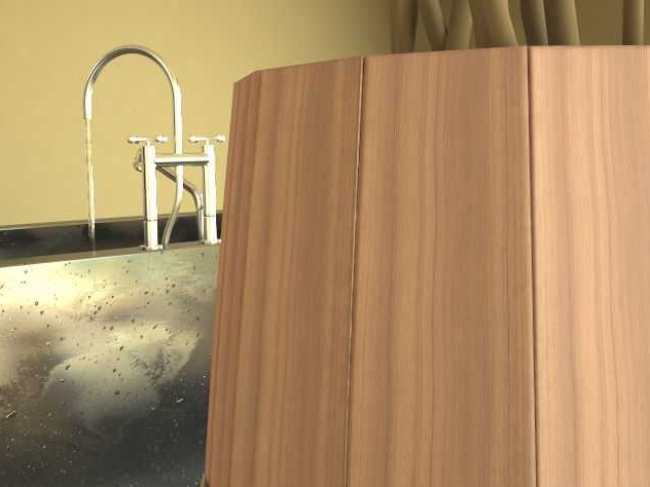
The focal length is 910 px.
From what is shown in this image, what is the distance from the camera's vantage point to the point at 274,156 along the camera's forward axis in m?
0.30

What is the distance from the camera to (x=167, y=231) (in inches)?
81.4

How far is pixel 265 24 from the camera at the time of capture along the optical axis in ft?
21.2

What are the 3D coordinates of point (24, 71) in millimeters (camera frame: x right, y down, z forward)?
(-1763, -1011, 5212)

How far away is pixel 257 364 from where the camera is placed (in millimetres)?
301

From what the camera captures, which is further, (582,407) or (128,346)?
(128,346)

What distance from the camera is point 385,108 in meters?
0.27

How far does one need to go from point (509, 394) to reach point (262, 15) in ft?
21.1

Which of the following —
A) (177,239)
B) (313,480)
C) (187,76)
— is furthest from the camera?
(187,76)

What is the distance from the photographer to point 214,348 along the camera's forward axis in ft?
1.17

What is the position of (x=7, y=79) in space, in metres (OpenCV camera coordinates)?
(-1.84, -0.95, 5.15)

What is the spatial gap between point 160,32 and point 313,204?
5839mm

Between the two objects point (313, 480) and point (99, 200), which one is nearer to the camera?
point (313, 480)

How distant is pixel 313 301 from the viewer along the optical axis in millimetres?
282

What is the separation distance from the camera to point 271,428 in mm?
295

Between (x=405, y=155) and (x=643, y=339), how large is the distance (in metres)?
0.08

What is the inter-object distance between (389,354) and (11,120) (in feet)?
17.4

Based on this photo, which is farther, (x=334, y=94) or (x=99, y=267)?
(x=99, y=267)

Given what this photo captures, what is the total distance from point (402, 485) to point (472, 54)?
0.13 m

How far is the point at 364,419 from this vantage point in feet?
0.89

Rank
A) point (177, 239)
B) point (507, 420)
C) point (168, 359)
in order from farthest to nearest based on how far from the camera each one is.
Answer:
point (177, 239)
point (168, 359)
point (507, 420)

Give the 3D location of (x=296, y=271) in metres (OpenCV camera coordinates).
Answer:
(-0.01, 0.01, 0.29)

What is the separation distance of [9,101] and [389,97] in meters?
5.29
